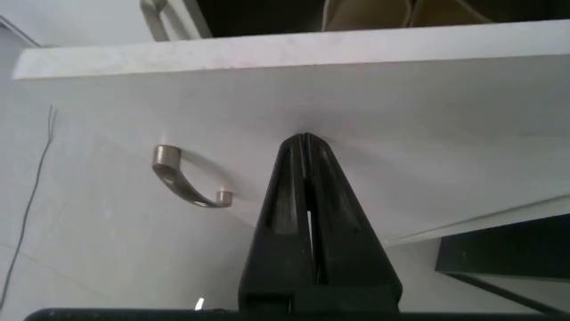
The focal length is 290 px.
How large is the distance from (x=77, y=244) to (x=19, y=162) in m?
0.431

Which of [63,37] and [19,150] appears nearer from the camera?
[63,37]

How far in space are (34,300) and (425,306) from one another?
1163mm

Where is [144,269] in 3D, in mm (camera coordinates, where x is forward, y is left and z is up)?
(867, 413, -335)

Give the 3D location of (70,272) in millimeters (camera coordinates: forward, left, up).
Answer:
(905, 665, -359)

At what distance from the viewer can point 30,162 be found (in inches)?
41.50

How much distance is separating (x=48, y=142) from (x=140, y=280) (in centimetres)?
65.0

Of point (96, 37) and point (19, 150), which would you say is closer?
point (96, 37)

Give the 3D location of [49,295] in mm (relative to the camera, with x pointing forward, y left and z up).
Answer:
(896, 725, -428)

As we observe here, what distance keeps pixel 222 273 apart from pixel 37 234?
0.663 meters

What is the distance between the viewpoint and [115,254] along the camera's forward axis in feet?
2.937

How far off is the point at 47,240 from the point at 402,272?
43.81 inches

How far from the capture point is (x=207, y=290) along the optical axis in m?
0.822

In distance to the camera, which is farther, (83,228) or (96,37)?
(83,228)

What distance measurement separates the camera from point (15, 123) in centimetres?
113.1

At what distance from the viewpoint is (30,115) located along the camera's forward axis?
1.132 meters

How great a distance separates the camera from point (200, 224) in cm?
87.2

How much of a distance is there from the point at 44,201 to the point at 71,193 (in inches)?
4.25

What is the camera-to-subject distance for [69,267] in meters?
0.910

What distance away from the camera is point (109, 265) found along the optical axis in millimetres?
890

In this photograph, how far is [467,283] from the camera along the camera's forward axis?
30.24 inches
